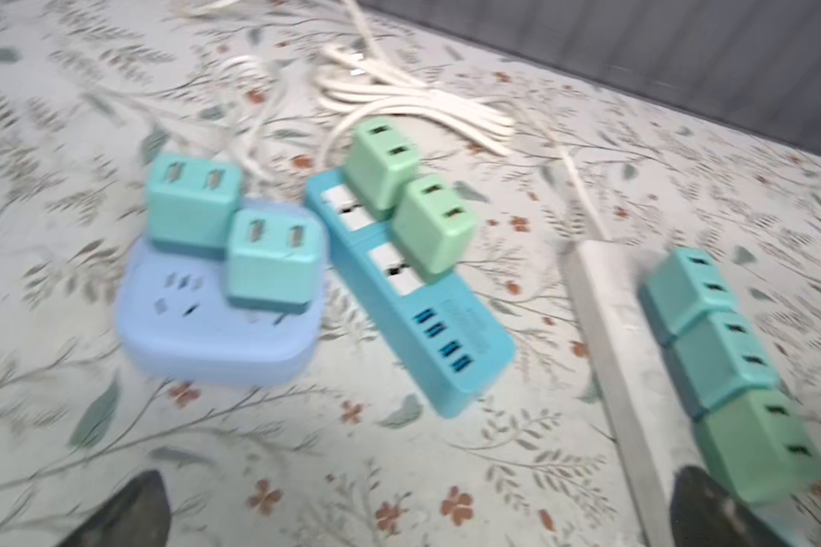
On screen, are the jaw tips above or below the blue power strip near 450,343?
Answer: below
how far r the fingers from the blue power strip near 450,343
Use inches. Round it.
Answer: 7
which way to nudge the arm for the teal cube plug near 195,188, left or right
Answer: left
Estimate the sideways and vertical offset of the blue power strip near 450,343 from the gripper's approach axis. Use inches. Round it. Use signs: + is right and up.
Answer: [1, -4]
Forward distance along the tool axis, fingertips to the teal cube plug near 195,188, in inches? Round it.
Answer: 6
